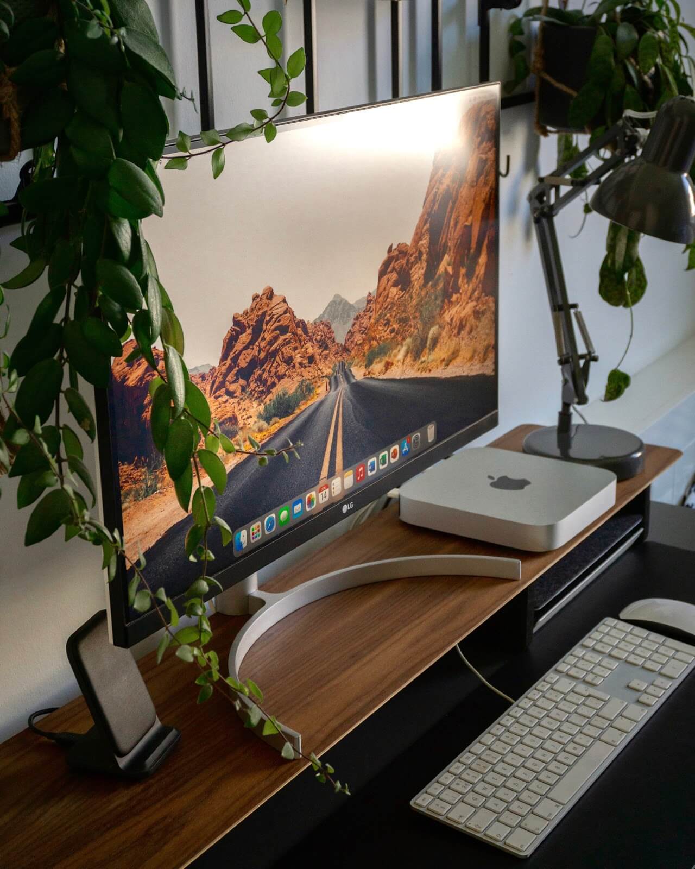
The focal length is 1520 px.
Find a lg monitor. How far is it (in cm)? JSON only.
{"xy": [315, 328], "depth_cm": 121.4}
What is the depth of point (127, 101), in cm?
83.9
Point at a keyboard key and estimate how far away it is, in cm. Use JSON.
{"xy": [580, 773], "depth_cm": 118.5}
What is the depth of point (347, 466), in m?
1.279
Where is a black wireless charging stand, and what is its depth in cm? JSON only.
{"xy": [115, 707], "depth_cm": 110.0}
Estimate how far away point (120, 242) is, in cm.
85.4
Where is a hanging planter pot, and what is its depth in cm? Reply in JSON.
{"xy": [561, 72], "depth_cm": 168.6}
